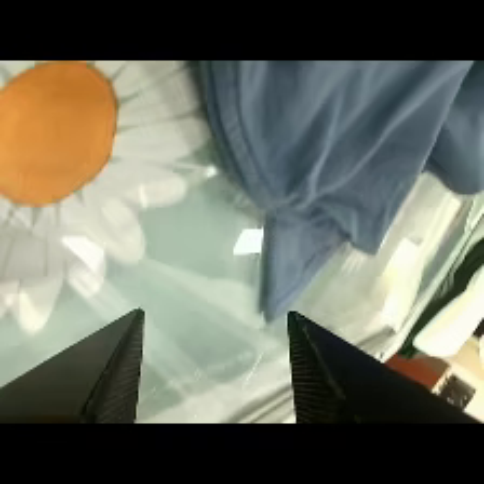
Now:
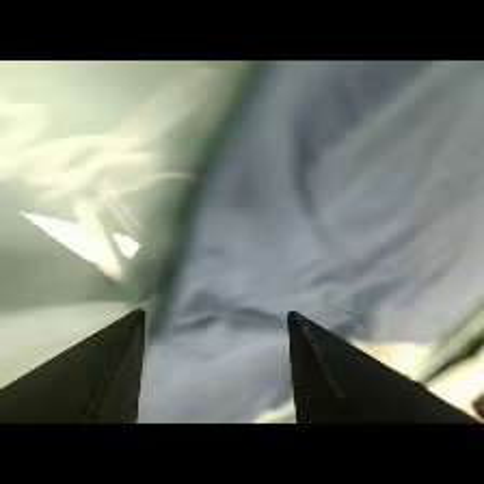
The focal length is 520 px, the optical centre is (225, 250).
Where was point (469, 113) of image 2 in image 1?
out of view
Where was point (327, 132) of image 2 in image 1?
out of view
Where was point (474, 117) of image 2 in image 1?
out of view
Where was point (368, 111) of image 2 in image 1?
out of view
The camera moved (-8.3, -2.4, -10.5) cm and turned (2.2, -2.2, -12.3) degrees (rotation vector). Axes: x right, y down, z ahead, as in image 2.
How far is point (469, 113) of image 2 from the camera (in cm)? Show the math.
In image 1: out of view, so can't triangulate
Depth by eye ≈ 24.7 cm
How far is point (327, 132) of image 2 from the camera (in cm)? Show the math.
In image 1: out of view, so can't triangulate
Depth by eye ≈ 18.4 cm
